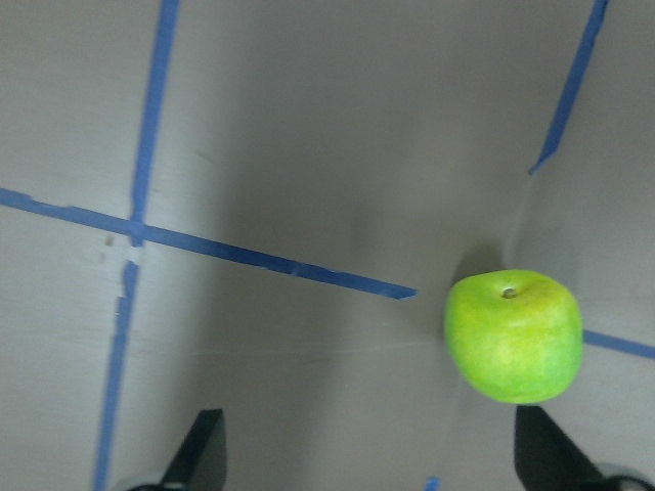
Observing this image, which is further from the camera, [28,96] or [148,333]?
[148,333]

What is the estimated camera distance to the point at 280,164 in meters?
0.295

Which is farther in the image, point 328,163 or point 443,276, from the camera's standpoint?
point 443,276

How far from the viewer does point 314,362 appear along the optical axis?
32.9 cm

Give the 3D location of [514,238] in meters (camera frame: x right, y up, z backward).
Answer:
(0.124, 0.006, -0.319)

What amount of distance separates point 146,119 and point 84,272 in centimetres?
10.6

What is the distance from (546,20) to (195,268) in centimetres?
26.5

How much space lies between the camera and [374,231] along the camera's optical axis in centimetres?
31.0

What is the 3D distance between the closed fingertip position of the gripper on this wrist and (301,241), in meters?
0.163

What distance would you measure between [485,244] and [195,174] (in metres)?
0.194

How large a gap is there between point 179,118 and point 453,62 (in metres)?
0.169

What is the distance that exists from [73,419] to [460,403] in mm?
272

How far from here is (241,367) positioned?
0.326m

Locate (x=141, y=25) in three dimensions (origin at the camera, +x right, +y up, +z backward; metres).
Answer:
(-0.107, 0.127, -0.270)

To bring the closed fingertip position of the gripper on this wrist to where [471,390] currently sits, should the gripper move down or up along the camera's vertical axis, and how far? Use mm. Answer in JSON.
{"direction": "down", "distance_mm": 46}

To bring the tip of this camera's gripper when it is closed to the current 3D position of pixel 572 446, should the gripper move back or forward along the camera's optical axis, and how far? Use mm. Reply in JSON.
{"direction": "back", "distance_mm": 42}

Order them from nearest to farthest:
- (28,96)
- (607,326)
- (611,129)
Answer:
(28,96)
(611,129)
(607,326)

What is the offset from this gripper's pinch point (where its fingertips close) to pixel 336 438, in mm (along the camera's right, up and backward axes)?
(-8, -81, -184)

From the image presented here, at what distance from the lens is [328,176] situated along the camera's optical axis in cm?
29.9

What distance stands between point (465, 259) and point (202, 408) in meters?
0.209

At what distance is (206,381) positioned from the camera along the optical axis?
32.6 cm

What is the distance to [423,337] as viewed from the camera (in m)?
0.331

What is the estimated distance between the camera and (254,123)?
28.8 cm

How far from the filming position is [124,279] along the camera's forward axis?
30.5 cm

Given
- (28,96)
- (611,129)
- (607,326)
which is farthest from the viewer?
(607,326)

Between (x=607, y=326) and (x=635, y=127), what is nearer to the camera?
(x=635, y=127)

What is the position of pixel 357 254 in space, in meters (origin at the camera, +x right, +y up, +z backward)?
(0.018, -0.004, -0.313)
